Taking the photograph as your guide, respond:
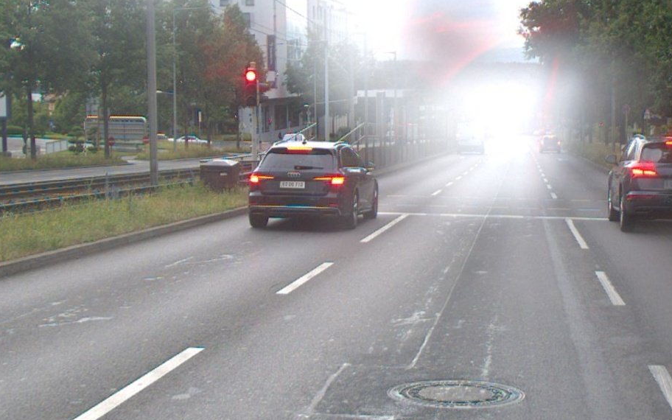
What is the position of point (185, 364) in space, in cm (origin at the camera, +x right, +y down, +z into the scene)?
(-101, 98, 815)

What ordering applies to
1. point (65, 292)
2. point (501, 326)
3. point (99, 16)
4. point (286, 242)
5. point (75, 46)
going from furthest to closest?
point (99, 16), point (75, 46), point (286, 242), point (65, 292), point (501, 326)

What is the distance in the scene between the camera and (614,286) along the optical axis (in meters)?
12.6

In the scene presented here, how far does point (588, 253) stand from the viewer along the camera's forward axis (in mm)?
16367

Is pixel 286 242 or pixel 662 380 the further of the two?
pixel 286 242

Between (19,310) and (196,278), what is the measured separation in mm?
2752

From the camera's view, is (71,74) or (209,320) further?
(71,74)

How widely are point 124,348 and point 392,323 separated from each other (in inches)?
90.1

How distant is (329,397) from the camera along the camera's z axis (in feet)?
23.4

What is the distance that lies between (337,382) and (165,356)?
148 cm

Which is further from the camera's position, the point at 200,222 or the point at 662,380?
the point at 200,222

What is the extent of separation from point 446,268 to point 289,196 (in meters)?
5.68

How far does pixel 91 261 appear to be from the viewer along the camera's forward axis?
573 inches

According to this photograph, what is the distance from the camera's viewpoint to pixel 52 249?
14666 millimetres

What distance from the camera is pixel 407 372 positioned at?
795cm

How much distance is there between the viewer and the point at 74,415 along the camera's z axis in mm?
6713

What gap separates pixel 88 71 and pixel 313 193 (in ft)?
187

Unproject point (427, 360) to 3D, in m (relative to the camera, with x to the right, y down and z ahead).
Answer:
(0.64, 1.00, 8.37)

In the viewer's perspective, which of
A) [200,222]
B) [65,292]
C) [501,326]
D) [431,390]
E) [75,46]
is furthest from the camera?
[75,46]

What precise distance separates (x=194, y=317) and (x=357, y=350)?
6.52 feet

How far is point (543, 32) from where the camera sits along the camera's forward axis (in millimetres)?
65761

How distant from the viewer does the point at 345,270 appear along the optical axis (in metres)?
13.8

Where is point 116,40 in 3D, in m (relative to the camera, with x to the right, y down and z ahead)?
(-13.52, -9.95, 74.03)
